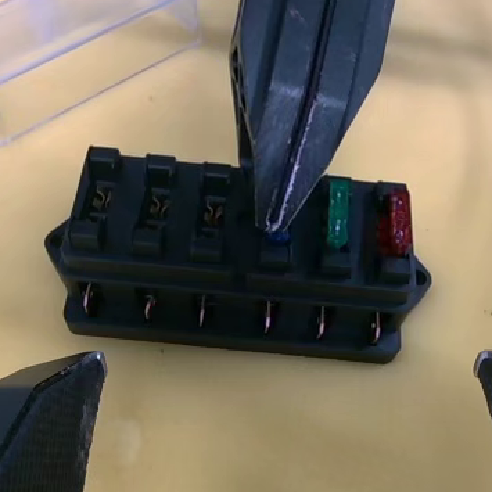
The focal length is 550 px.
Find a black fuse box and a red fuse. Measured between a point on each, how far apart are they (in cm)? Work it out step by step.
Black fuse box: at (160, 252), depth ≈ 13.0 cm
Red fuse: at (397, 227), depth ≈ 13.1 cm
Offset across the image ≈ 5.7 cm
Depth offset = 13.1 − 13.0 = 0.1 cm
Total distance = √(offset across the image² + depth offset²) = √(5.7² + 0.1²) = 5.7 cm
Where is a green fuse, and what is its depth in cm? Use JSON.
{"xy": [338, 214], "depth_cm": 13.0}
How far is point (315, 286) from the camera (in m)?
0.13
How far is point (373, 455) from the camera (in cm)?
13.5
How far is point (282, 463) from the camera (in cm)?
13.4
